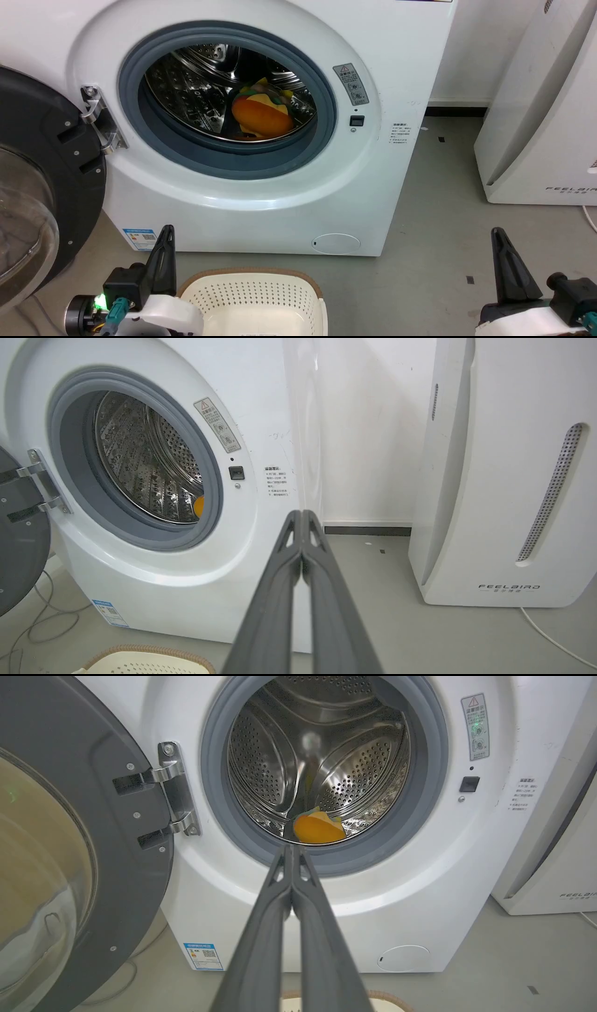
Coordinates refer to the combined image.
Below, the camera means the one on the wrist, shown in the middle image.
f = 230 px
### Camera distance of point 163,595? In cm, please. Round it. Write numbers in words.
Fifty-two centimetres.

### How far from the camera would you say point 440,645 is? In cm, please. Round it. Write numbers in words.
Fifty-five centimetres.

### farther from camera: point 121,596 than point 536,428?
Yes.

### So how far is point 220,460 from point 121,596? In cm, please. Round it. Write numbers in words.
Forty-nine centimetres.

### How much is the distance from point 440,645 to point 163,595? In cm, please. Round it. Write numbers in words.
Sixty-eight centimetres.

### Of point 291,372 and point 220,460, which has the smaller depth?
Point 291,372.

### depth of point 54,358
In cm, please. Round it. Write numbers in words.
Thirty-two centimetres.

### Say how far point 54,358 is from point 536,428. In cm, please. Round it. Write numbers in words.
Seventy-nine centimetres.

